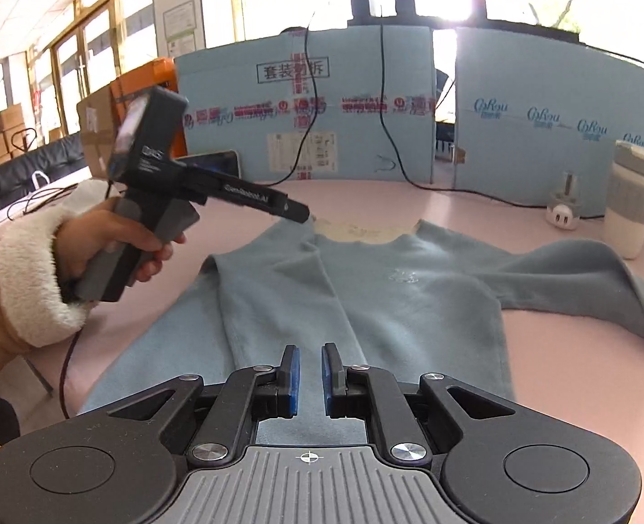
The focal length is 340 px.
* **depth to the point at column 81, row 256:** 22.5 cm.
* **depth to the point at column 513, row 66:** 39.2 cm.
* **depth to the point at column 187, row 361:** 23.5 cm.
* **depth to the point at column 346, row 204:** 49.5 cm.
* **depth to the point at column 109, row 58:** 261.1 cm.
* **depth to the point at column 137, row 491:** 4.0 cm.
